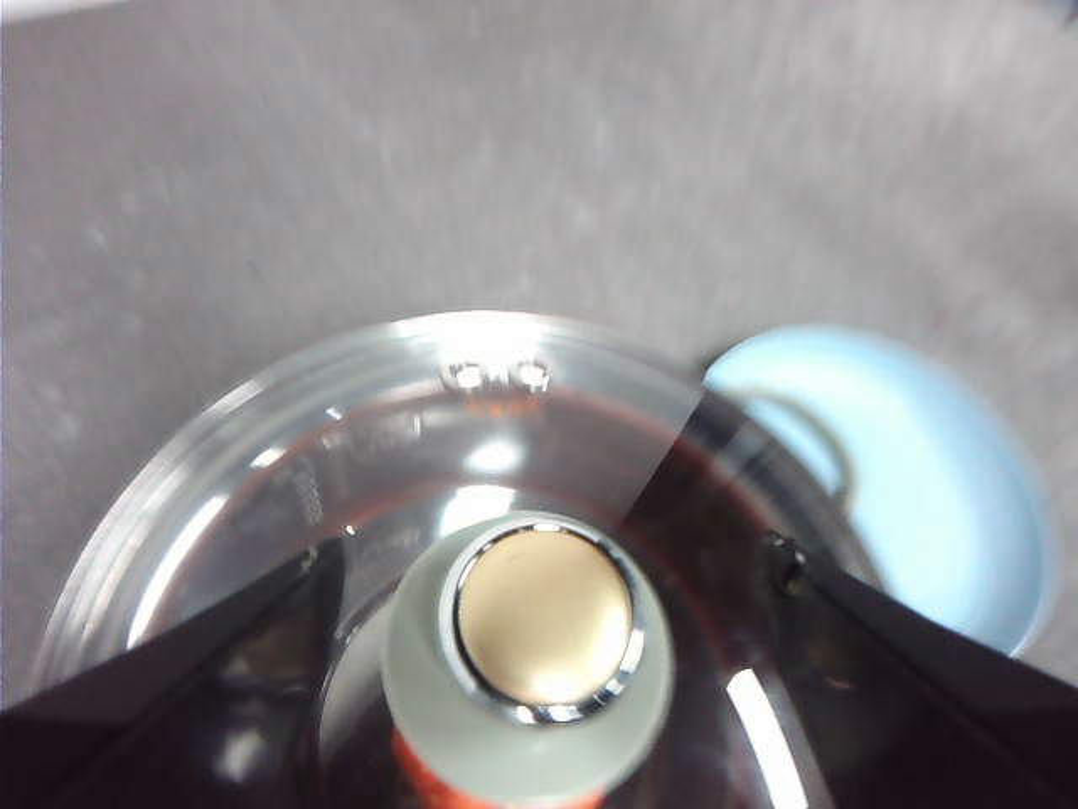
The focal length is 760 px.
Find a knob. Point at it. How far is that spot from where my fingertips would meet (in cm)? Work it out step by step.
Where the fingertips would meet: at (558, 589), depth ≈ 12.3 cm
Knob: at (541, 616), depth ≈ 16.9 cm
Ahead = object depth - fingertip depth = 16.9 - 12.3 = 4.6 cm
Right of the fingertips ≈ -0.3 cm
Down from the fingertips ≈ 1.7 cm
Straight-line distance = √(ahead² + right² + down²) = √(4.6² + (-0.3)² + 1.7²) = 4.9 cm
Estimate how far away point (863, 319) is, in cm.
50.2
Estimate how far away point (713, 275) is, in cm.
50.4
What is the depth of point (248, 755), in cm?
9.8
